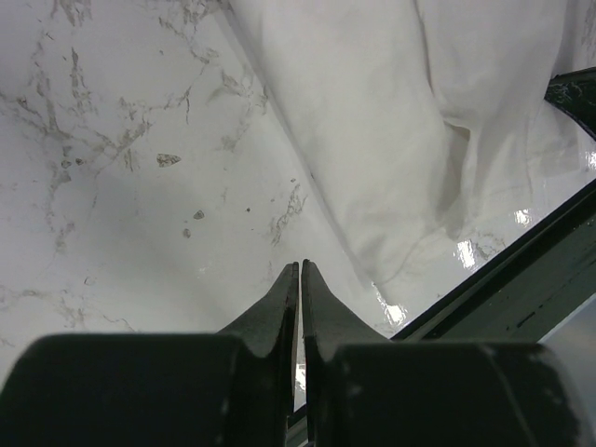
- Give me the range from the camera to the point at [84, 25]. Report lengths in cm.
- about 14.7cm
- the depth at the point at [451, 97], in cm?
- about 22.8cm
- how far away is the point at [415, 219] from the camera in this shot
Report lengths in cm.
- about 25.1cm
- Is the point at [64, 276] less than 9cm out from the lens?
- no
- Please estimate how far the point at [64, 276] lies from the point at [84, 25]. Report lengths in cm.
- about 11.6cm
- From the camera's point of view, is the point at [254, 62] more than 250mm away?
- no
